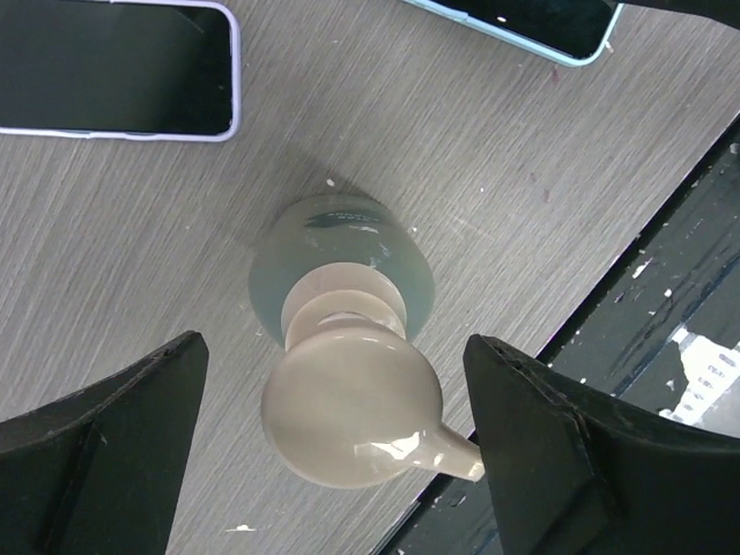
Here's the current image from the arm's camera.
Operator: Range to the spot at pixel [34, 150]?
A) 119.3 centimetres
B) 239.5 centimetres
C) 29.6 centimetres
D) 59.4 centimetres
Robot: C
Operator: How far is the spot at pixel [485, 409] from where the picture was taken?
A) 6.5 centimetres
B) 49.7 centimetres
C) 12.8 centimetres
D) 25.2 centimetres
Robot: C
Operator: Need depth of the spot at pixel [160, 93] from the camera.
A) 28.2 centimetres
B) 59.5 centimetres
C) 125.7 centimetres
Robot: A
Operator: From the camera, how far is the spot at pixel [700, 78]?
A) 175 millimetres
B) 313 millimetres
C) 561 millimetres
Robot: B
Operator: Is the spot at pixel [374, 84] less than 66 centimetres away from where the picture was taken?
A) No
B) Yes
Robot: B
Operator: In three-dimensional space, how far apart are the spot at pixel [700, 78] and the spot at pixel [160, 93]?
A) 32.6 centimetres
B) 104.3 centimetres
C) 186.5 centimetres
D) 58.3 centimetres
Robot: A
